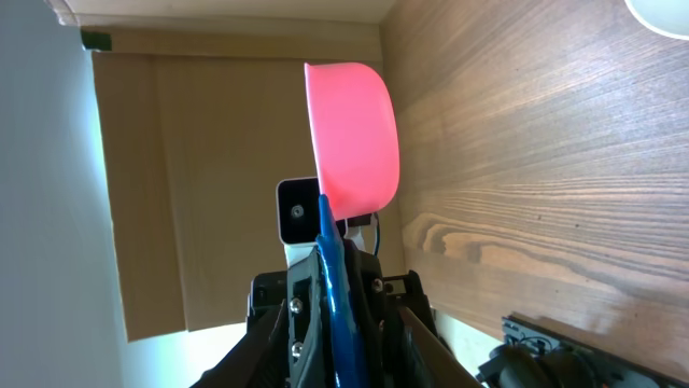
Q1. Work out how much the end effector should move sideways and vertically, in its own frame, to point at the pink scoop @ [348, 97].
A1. 0.2 cm to the right, 4.9 cm up

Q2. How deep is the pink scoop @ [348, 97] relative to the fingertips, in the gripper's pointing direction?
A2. 6.4 cm

